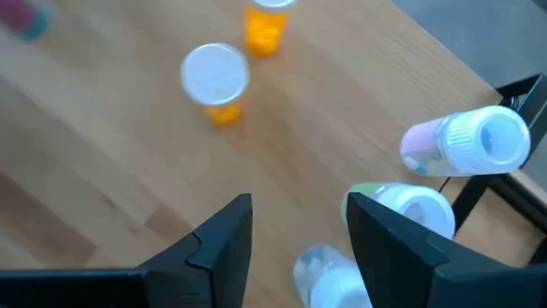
Operator: Guess how far the pinkish-white bottle at (465, 144) is from the lens.
Robot: Roughly 5 inches.
Operator: How far is the spot at (291, 233) from me, looking through this camera?
Robot: Roughly 7 inches.
Operator: I'm trying to figure out if the spot at (276, 122) or the spot at (450, 6) is closer to the camera. Which?
Robot: The spot at (276, 122).
